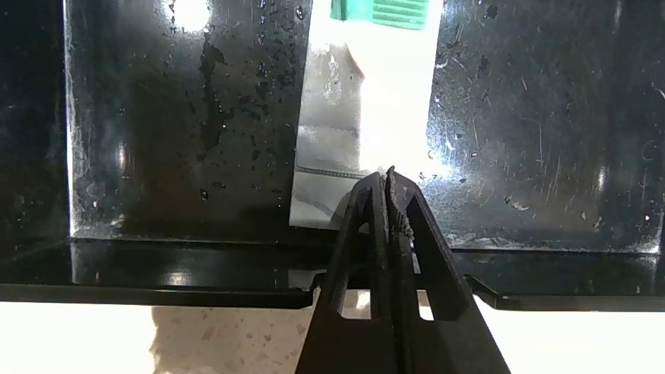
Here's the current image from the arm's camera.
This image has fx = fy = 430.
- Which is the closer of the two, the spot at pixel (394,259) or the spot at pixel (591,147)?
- The spot at pixel (394,259)
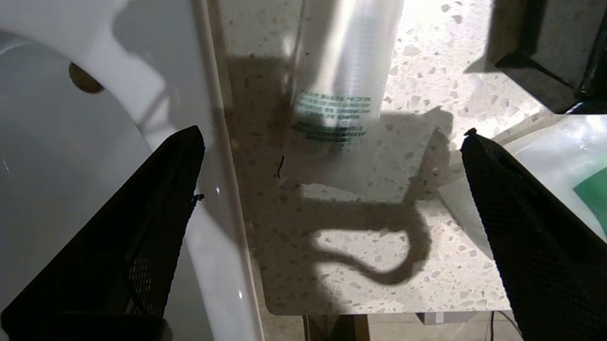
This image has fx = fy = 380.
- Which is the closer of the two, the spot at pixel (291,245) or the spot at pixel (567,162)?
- The spot at pixel (567,162)
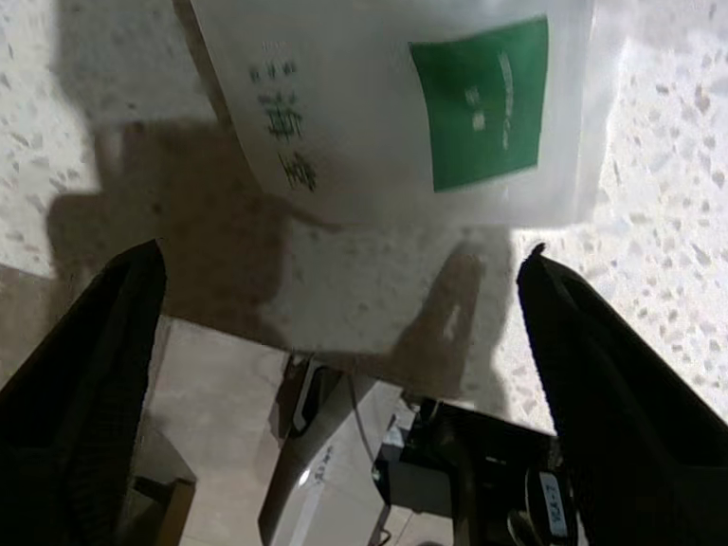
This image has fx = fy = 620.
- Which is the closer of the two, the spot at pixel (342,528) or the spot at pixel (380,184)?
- The spot at pixel (380,184)
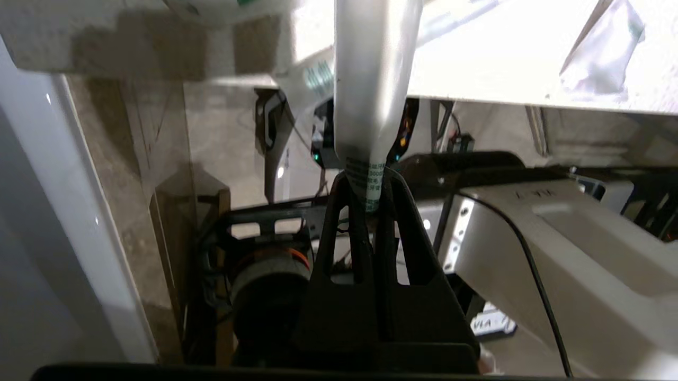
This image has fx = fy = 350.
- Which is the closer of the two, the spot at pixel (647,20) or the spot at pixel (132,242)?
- The spot at pixel (647,20)
